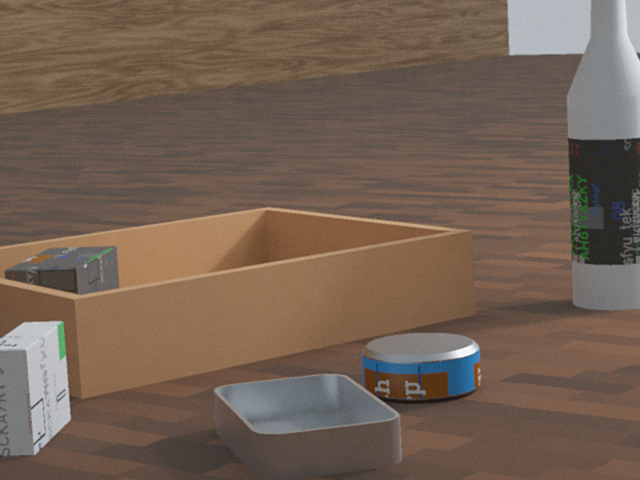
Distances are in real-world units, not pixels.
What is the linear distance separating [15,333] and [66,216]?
1205 millimetres

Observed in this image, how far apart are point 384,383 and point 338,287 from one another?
0.219 metres

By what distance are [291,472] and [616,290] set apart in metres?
0.550

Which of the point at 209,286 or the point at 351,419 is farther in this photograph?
the point at 209,286

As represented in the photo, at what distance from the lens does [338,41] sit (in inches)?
225.10

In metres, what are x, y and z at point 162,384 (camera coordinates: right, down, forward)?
(-0.120, 0.110, 1.315)

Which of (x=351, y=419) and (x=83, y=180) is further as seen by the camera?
(x=83, y=180)

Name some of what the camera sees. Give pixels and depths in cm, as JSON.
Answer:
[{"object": "can", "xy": [421, 368], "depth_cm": 120.5}, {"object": "box", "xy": [32, 387], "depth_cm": 112.7}]

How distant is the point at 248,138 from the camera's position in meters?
3.455

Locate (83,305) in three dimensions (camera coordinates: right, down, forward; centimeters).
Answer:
(-17.5, 4.8, 127.6)

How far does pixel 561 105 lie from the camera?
12.778ft

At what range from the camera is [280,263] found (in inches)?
54.62

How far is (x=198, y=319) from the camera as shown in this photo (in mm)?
1341

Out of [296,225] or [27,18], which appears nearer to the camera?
[296,225]

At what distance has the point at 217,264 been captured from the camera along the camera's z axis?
1.699 m

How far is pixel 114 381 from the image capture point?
129.8cm

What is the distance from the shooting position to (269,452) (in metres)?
1.040

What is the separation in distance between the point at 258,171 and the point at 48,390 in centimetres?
167.0
